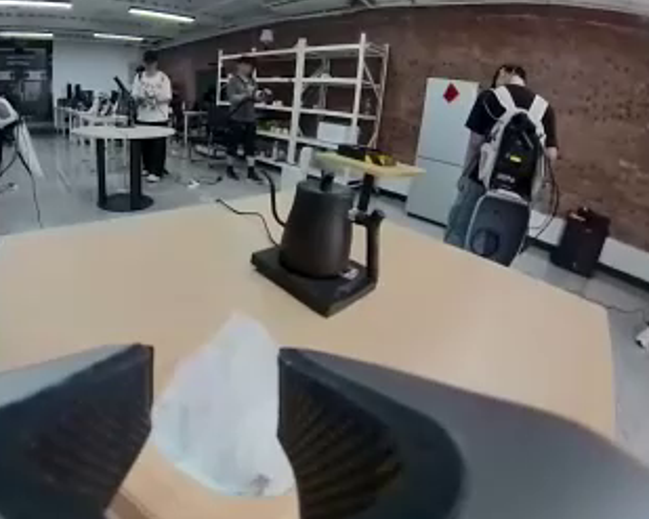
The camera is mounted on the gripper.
The distance from the camera to the spot at pixel column 307, row 135 exceeds that to the spot at pixel column 202, row 200 by 1.31 m.
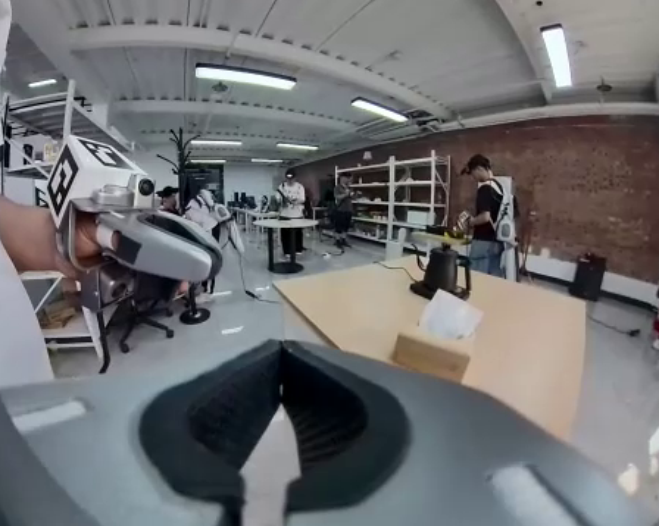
The distance from the camera to the spot at pixel column 140, row 350 exceeds that to the spot at pixel column 166, row 250 by 1.16 m.
